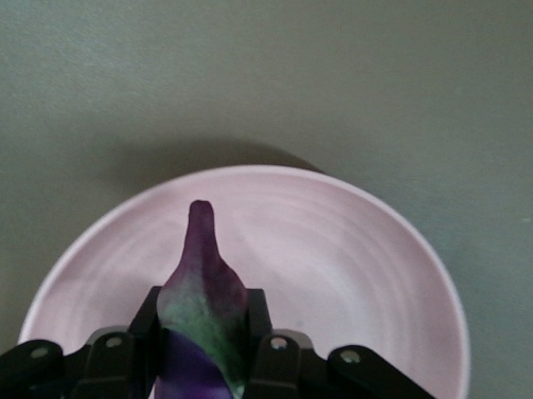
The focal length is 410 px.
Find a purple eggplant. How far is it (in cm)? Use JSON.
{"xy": [203, 294], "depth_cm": 12.6}
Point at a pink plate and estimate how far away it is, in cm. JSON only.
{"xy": [348, 273], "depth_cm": 19.3}
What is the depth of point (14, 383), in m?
0.10
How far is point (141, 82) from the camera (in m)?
0.18
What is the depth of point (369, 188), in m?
0.20
